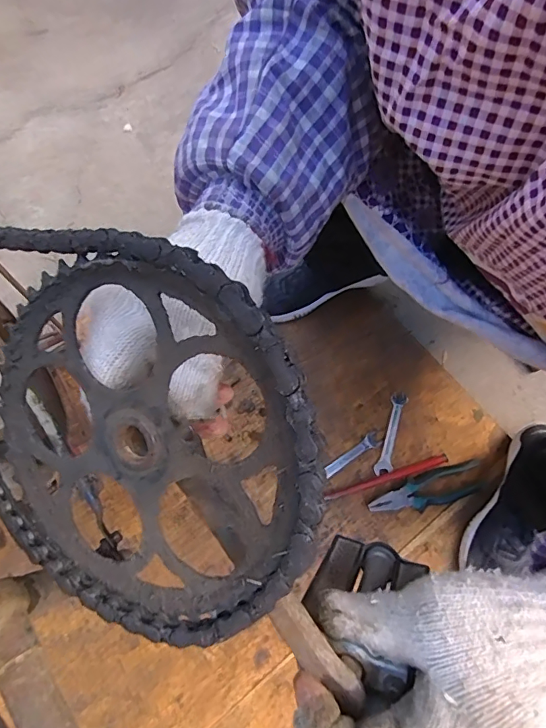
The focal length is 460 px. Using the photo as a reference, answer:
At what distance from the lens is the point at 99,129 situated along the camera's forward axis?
0.998 m

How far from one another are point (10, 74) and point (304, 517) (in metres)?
1.296

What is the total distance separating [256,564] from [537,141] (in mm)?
227

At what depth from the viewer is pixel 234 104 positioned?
0.268 metres

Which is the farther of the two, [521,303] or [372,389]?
[372,389]

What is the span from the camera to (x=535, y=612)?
209 millimetres

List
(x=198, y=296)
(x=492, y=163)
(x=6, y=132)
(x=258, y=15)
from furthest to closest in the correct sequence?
(x=6, y=132)
(x=258, y=15)
(x=492, y=163)
(x=198, y=296)

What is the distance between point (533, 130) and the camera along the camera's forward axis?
0.205 meters

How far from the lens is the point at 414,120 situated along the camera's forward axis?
8.98 inches

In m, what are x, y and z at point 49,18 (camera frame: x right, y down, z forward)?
(-0.536, -0.826, 1.096)

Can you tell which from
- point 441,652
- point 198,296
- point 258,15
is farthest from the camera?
point 258,15

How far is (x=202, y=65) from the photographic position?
1.064 metres

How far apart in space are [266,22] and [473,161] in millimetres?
151

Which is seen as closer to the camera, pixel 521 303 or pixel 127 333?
pixel 127 333

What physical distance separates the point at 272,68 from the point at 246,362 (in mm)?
184

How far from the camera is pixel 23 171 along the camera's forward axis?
3.149 ft

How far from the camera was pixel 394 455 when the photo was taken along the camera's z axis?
0.762 meters

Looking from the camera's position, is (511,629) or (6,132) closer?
(511,629)

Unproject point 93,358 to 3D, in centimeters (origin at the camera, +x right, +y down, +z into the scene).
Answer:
(-8.8, -0.3, 22.6)

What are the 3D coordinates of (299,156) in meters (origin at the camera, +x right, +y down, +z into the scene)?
(0.016, -0.122, 0.269)

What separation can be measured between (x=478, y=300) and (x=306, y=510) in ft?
0.992

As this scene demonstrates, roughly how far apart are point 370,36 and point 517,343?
0.271 m

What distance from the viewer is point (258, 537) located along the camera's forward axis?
0.194 meters
